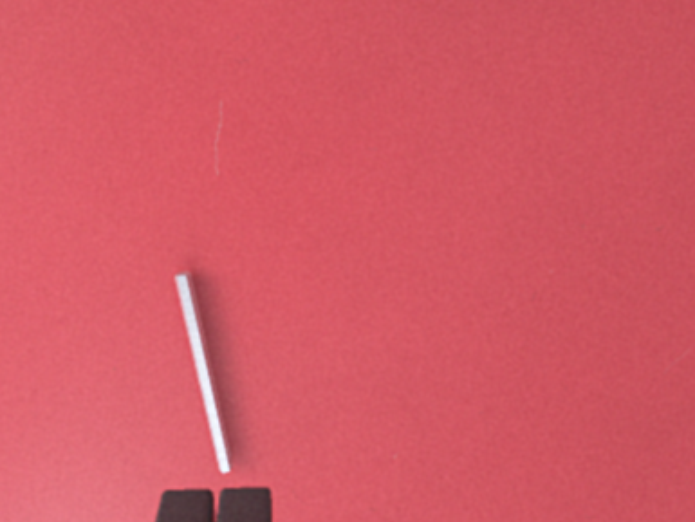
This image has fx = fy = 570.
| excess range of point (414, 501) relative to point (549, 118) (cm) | 3.4 |
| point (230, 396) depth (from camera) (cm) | 17.9 |
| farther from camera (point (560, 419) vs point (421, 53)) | point (560, 419) |
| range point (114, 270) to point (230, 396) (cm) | 5.4 |
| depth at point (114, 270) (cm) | 16.2 |
